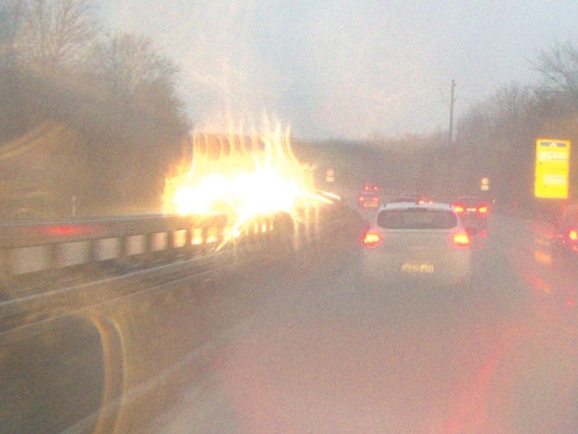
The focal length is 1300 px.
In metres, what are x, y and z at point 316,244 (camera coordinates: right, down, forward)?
(0.39, 0.36, 18.55)

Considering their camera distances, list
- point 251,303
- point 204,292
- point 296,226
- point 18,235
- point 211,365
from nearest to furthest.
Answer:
point 18,235 → point 211,365 → point 251,303 → point 204,292 → point 296,226

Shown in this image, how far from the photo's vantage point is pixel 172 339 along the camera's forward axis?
43.9 ft

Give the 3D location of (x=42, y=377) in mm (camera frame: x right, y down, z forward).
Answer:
(-1899, 1196, 10538)

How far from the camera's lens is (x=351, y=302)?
734 inches

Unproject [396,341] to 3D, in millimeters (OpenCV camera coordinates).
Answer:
(1522, 1684, 18498)

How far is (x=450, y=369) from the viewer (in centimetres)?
1844

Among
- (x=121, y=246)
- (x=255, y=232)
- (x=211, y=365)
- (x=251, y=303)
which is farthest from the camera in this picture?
(x=255, y=232)

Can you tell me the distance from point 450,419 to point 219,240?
5.41 m

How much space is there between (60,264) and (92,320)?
5.00 ft

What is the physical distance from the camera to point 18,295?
1095 cm

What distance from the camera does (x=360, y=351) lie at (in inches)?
730

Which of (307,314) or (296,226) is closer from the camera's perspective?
(307,314)

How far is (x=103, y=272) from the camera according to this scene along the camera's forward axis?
44.7ft

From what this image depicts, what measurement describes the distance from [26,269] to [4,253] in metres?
0.28

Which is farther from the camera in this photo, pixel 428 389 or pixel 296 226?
pixel 296 226

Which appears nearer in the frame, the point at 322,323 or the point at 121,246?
the point at 121,246

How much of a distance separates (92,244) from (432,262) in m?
6.32

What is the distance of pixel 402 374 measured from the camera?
18466 millimetres

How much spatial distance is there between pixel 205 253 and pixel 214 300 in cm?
103

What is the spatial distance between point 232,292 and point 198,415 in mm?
10570

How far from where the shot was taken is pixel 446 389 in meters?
18.4

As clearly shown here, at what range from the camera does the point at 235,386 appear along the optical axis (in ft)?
36.1
